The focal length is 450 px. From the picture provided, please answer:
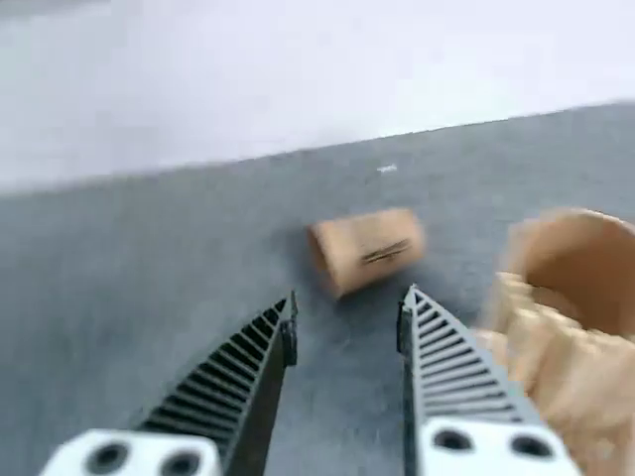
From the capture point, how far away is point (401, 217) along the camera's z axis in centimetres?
39.0

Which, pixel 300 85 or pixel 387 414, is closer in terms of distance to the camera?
pixel 387 414

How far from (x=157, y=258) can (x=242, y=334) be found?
359mm

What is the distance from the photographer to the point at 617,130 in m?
0.480

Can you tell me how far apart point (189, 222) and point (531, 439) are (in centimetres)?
42.8

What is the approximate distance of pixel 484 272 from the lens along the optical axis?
0.410 metres

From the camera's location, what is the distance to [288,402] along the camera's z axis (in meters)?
0.360

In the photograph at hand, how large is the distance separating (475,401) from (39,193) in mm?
549

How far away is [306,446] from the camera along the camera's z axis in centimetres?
34.1

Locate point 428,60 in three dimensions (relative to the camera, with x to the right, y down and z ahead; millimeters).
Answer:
(109, -170, 434)

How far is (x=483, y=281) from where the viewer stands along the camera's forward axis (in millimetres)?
405

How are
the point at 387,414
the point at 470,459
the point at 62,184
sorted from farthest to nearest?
the point at 62,184, the point at 387,414, the point at 470,459

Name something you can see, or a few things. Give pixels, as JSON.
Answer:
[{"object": "basket", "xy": [556, 347]}]

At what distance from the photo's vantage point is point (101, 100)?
16.98 inches

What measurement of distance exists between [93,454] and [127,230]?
0.427m

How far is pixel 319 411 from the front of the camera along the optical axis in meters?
0.354

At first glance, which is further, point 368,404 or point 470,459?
point 368,404

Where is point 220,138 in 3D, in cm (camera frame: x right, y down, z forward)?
(-10.2, -10.7, 48.7)
